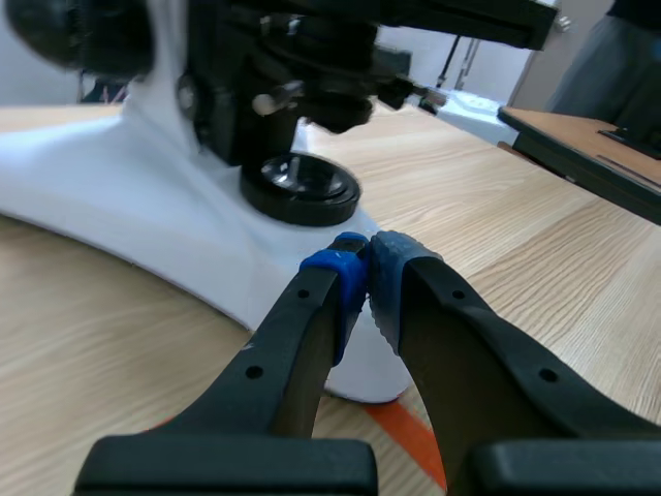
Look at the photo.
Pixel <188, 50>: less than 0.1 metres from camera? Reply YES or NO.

NO

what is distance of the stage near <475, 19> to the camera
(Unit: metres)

approximately 0.147 metres

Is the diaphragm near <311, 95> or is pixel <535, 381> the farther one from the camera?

the diaphragm near <311, 95>

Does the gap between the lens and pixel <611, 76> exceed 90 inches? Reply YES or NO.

NO

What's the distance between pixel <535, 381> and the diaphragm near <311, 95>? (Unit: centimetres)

approximately 14.4 centimetres

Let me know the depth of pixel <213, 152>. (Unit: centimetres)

approximately 22.8 centimetres

